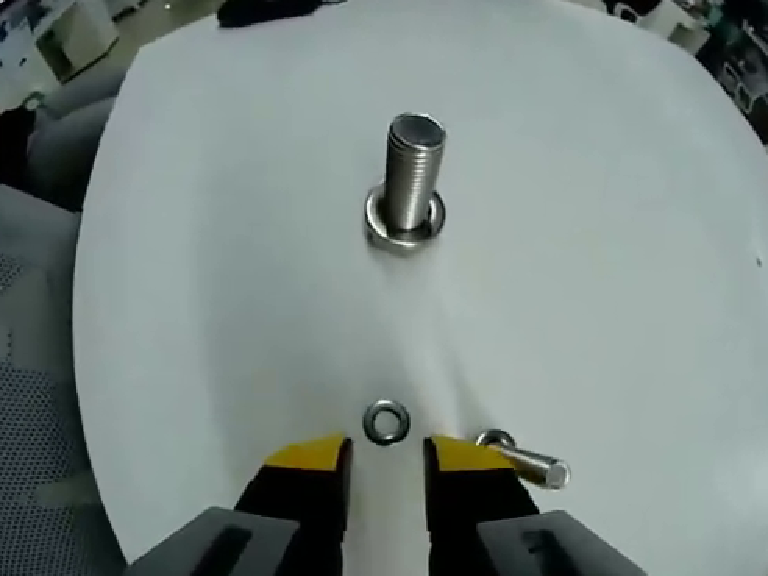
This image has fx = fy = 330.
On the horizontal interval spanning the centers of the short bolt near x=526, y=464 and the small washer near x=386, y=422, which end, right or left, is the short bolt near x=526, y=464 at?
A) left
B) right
B
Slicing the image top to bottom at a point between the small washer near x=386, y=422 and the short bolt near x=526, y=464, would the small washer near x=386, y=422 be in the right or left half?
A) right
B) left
B
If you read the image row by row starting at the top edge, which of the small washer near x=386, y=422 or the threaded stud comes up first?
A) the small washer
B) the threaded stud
B
